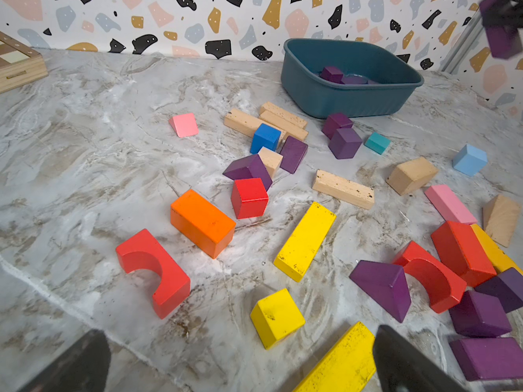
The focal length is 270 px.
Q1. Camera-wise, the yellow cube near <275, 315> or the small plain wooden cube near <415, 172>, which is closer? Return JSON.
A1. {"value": "yellow cube"}

